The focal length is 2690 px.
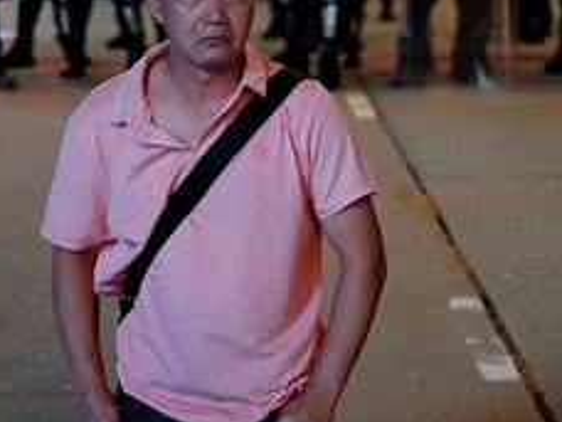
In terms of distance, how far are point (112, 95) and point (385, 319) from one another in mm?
3497

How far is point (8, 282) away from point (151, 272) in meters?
4.21

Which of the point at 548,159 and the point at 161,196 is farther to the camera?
the point at 548,159

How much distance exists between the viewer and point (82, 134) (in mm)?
4692

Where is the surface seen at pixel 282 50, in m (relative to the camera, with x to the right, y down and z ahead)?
(0.01, -1.01, 16.91)

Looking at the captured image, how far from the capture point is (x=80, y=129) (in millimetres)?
4700

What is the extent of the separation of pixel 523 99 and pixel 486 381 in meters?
7.46

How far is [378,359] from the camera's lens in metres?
7.53

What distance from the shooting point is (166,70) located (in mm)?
4759

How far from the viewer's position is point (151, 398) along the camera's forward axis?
4.71 meters

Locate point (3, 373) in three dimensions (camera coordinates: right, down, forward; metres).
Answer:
(-0.76, 0.45, 7.38)

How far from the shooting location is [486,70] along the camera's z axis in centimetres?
1525

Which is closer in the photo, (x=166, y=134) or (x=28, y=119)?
(x=166, y=134)

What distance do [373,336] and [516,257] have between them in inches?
59.2

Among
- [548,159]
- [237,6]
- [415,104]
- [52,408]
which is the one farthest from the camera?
[415,104]

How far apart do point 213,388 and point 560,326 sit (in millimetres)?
3454

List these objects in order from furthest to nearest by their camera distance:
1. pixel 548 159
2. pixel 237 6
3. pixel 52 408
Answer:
pixel 548 159
pixel 52 408
pixel 237 6

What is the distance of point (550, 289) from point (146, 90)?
403 cm

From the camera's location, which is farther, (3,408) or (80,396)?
(3,408)

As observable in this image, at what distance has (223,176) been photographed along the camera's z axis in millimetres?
4612

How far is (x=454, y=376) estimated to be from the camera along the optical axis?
24.0ft

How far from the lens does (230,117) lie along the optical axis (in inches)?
182

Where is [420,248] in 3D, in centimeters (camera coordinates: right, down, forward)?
(49, 13, 950)
